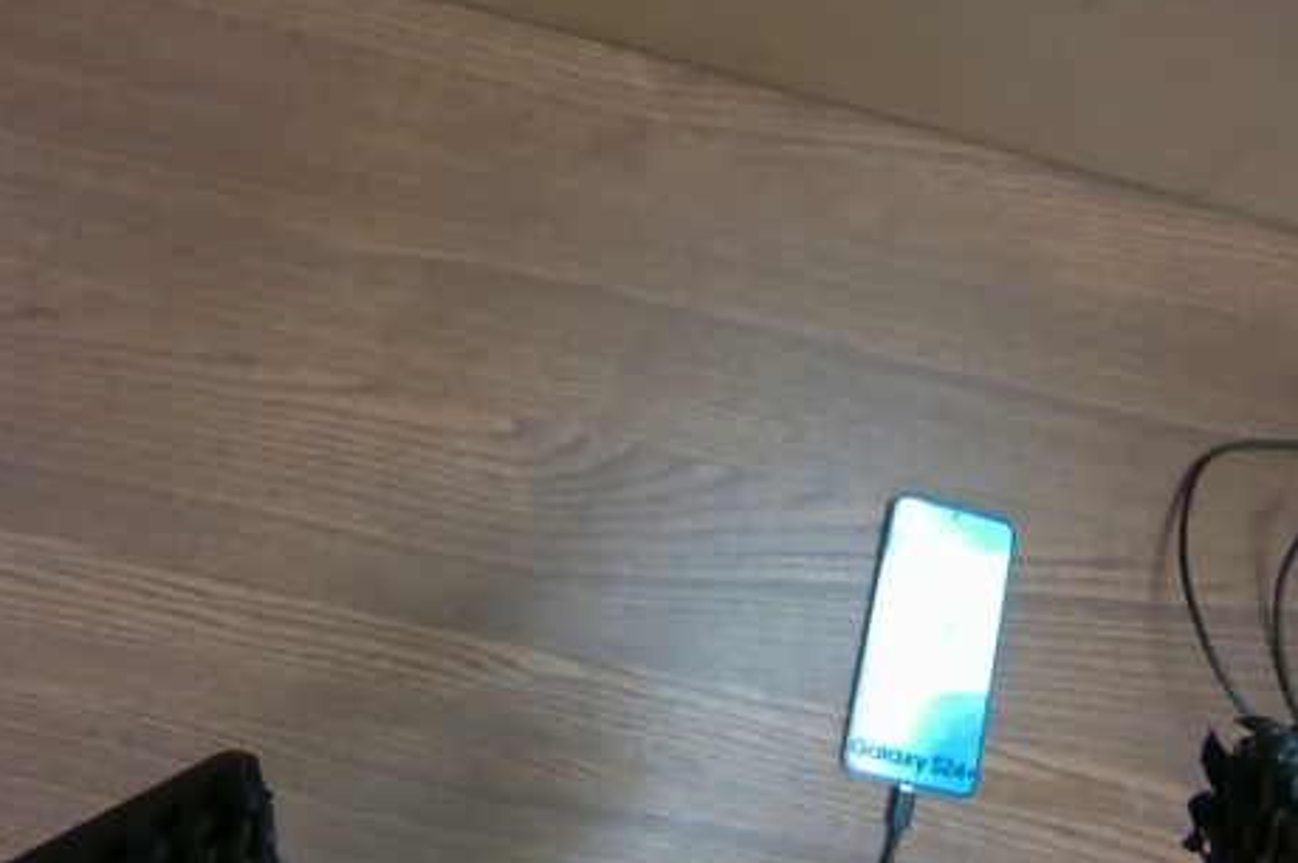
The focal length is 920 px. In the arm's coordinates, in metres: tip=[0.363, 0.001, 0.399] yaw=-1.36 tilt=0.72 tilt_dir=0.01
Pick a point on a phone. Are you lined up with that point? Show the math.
Phone: pixel (918, 729)
Spot straight below the gripper: (580, 727)
Error right in the picture ≈ 0.183 m
Error up in the picture ≈ 0.001 m
Picture right, in the arm's axes = (cos(yaw), sin(yaw)) = (cos(-1.36), sin(-1.36)) = (0.209, -0.978)
Picture up, in the arm's axes = (-sin(yaw), cos(yaw)) = (0.978, 0.209)
Move = error right × picture right + error up × picture up = 0.183 × (0.209, -0.978) + 0.001 × (0.978, 0.209) = (0.039, -0.179) m
Target = tip + move = (0.363, 0.001) + (0.039, -0.179) = (0.402, -0.178) m
Length of the move = √(0.039² + (-0.179)²) = 0.183 m
Lined up (within 0.02 m)? 0.183 ≥ 0.02, so no
